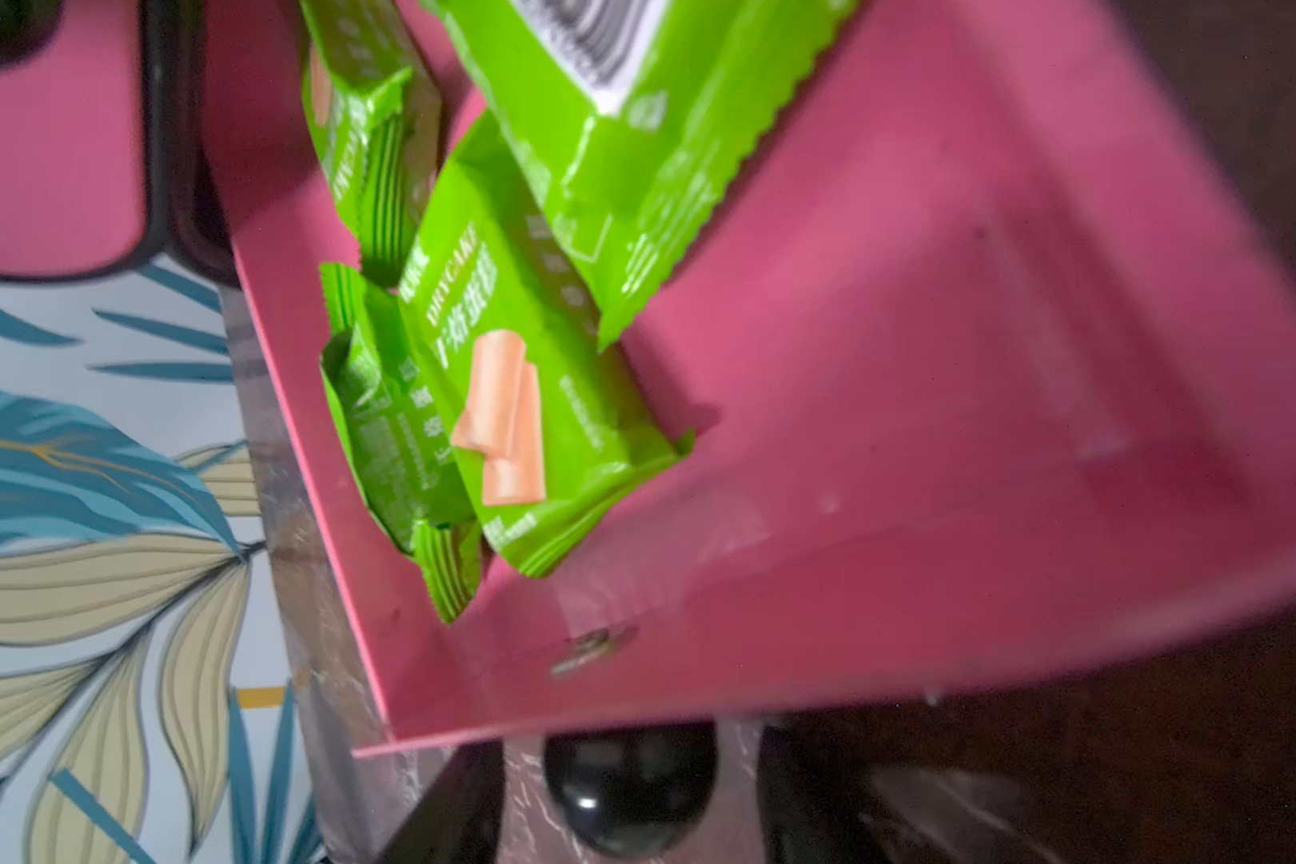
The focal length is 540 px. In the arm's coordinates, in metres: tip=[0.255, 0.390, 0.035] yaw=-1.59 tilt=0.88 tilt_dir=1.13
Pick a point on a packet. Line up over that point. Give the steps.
Packet: pixel (556, 439)
Where the gripper would land: (629, 757)
Offset right in the picture ≈ -0.013 m
Offset up in the picture ≈ 0.052 m
Picture right, in the arm's axes = (cos(yaw), sin(yaw)) = (cos(-1.59), sin(-1.59)) = (-0.019, -1.000)
Picture up, in the arm's axes = (-sin(yaw), cos(yaw)) = (1.000, -0.019)
Move = offset right × picture right + offset up × picture up = -0.013 × (-0.019, -1.000) + 0.052 × (1.000, -0.019) = (0.052, 0.012) m
Target = tip + move = (0.255, 0.390) + (0.052, 0.012) = (0.307, 0.402) m
Distance to move = √(0.052² + 0.012²) = 0.053 m
Already lined up (within 0.02 m)? 0.053 ≥ 0.02, so no
